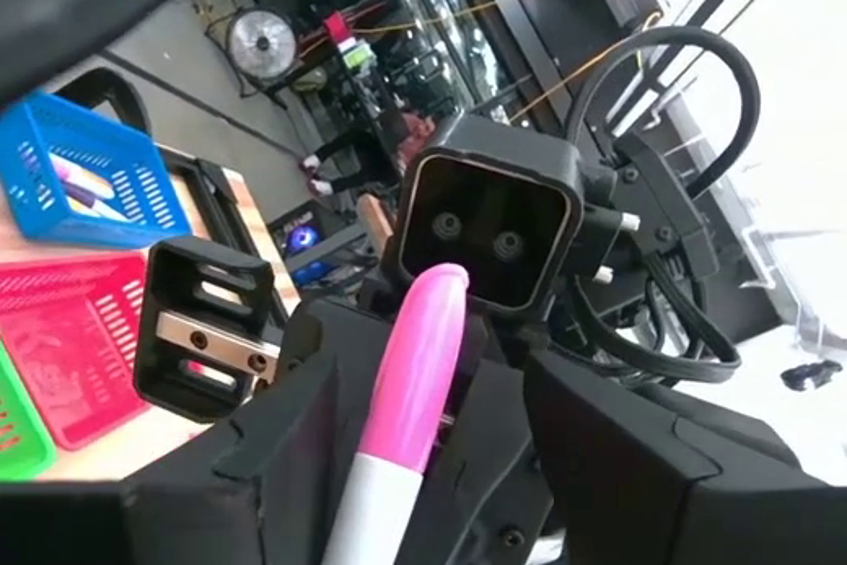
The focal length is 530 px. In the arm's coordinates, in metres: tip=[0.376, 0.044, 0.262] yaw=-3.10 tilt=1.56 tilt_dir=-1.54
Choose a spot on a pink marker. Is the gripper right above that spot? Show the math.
Pink marker: pixel (414, 373)
Spot straight below the gripper: below the picture
Gap right in the picture ≈ -0.009 m
Gap up in the picture ≈ -0.012 m (as if seen from straight overhead; perspective puts the point's pixel above the landing spot)
Picture right, in the arm's axes = (cos(yaw), sin(yaw)) = (cos(-3.10), sin(-3.10)) = (-0.999, -0.042)
Picture up, in the arm's axes = (-sin(yaw), cos(yaw)) = (0.042, -0.999)
Move = gap right · picture right + gap up · picture up = -0.009 · (-0.999, -0.042) + (-0.012) · (0.042, -0.999) = (0.008, 0.012) m
Goal = tip + move = (0.376, 0.044) + (0.008, 0.012) = (0.384, 0.056) m
Distance to move = √(0.008² + 0.012²) = 0.014 m
Lined up (within 0.02 m)? 0.014 < 0.02, so yes
